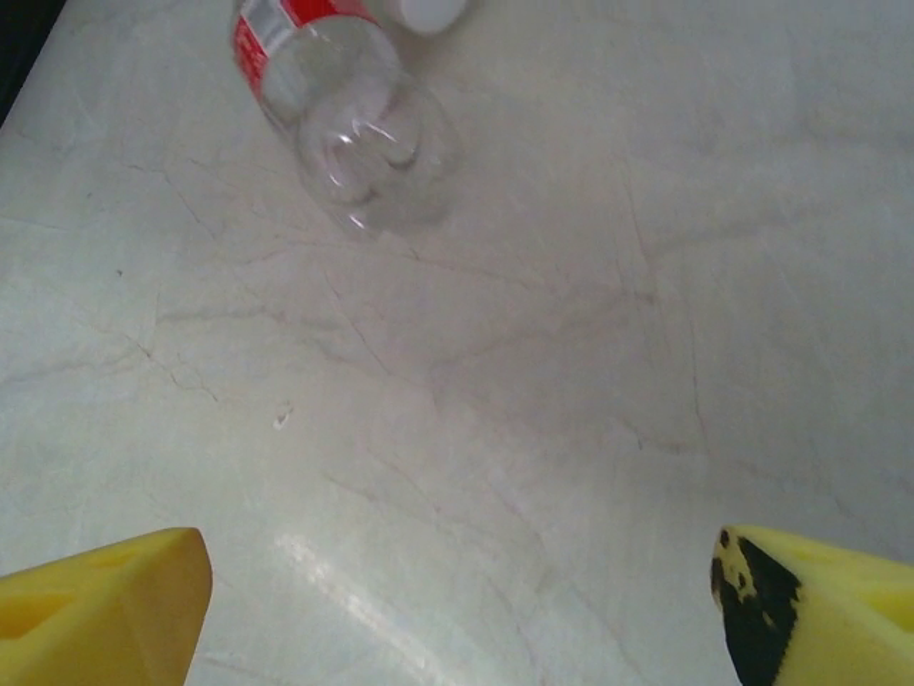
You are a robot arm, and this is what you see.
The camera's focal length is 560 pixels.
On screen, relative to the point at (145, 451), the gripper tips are lower.
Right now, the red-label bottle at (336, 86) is 17 centimeters from the gripper tips.
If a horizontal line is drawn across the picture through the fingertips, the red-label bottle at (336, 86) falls above it.
